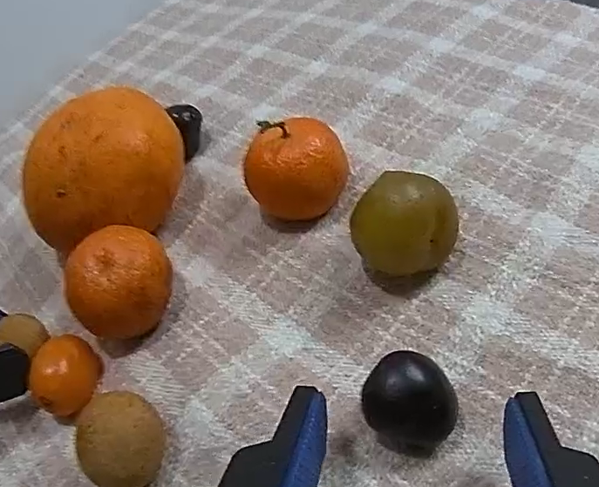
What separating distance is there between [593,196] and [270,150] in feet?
0.368

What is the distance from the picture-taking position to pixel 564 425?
4.79 inches

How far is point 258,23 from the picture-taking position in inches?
12.51

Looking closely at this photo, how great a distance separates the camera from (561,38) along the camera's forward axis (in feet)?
0.743

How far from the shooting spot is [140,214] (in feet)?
0.648

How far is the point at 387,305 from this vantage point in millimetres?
163

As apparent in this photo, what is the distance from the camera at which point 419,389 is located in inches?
4.77

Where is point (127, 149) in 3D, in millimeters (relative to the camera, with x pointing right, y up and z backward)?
(-64, 34, -189)

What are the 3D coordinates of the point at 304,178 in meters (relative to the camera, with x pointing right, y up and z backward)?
(0.001, 0.022, -0.179)

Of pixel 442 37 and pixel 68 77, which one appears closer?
pixel 442 37

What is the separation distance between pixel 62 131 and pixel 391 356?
0.498 ft

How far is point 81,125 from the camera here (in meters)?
0.193

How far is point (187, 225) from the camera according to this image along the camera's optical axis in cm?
21.6

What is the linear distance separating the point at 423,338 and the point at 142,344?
0.316 feet

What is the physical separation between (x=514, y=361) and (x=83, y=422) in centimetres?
12.3

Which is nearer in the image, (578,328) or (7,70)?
(578,328)

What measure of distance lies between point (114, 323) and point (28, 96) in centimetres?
28.4

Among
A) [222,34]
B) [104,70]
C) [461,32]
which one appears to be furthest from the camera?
[104,70]

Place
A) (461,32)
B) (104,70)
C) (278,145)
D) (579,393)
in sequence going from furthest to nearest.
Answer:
(104,70), (461,32), (278,145), (579,393)

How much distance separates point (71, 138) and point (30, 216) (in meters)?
0.038

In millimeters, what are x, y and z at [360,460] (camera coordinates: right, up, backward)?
(15, -57, -133)

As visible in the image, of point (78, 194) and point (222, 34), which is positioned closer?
point (78, 194)

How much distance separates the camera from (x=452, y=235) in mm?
157
